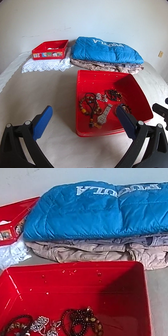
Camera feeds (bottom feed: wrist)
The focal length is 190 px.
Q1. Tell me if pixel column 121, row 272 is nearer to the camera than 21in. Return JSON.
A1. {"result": true}

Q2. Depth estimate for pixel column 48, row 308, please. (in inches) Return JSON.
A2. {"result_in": 13.2}

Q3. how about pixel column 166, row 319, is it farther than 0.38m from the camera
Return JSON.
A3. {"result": false}

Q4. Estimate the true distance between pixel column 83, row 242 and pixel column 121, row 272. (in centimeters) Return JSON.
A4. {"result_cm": 16.1}

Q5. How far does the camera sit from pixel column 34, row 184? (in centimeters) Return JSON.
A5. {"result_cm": 70.6}

